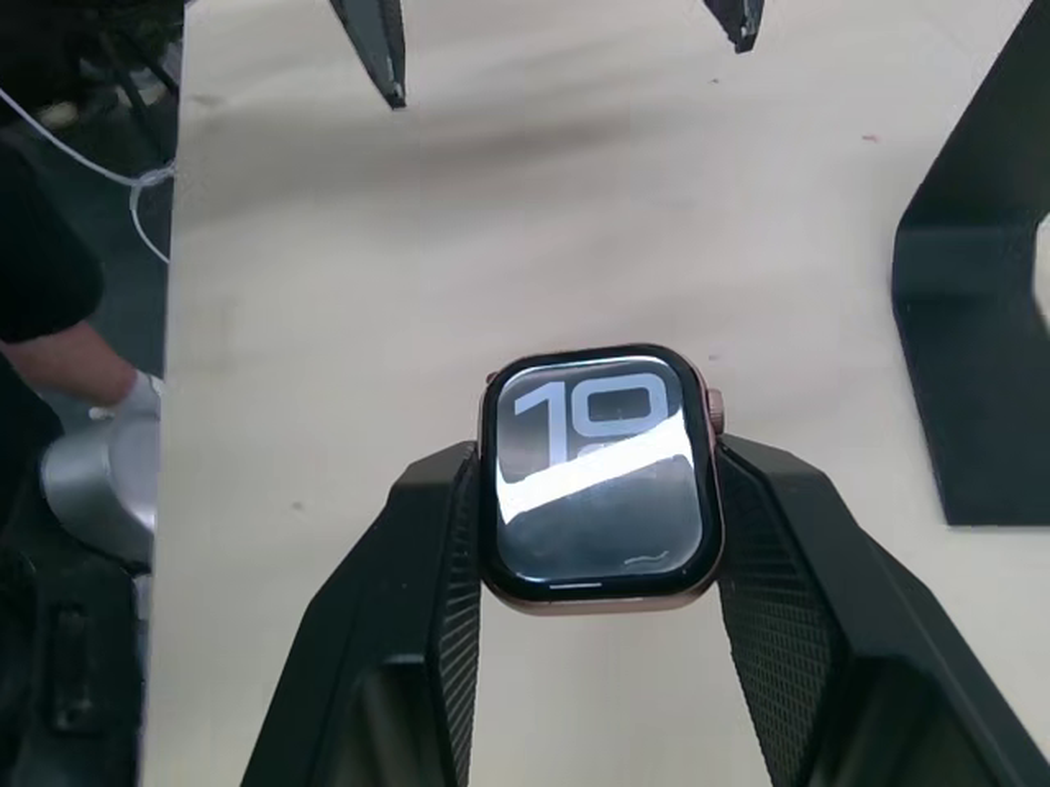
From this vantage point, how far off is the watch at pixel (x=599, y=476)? 88 millimeters from the camera.
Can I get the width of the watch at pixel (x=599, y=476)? It measures about 31 millimeters.
